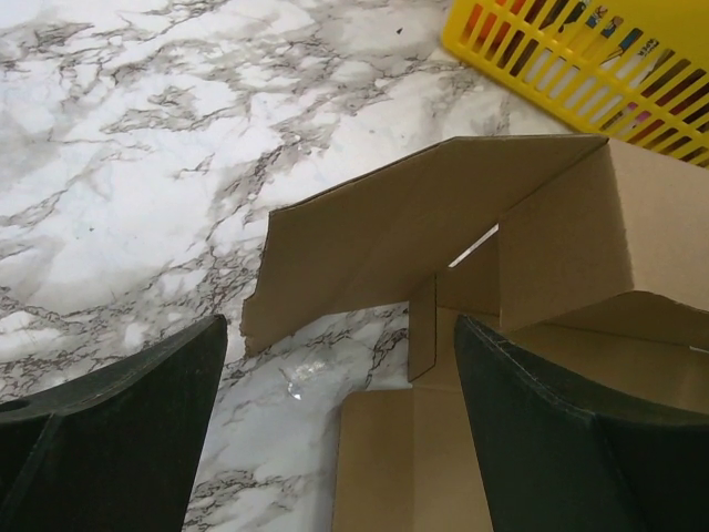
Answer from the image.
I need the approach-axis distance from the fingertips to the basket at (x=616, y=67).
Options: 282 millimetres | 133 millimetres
282 millimetres
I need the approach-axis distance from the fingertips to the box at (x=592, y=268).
13 millimetres.
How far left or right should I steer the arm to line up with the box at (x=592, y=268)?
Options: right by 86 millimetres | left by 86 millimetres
right by 86 millimetres
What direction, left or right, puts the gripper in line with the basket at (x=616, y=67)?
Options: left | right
right
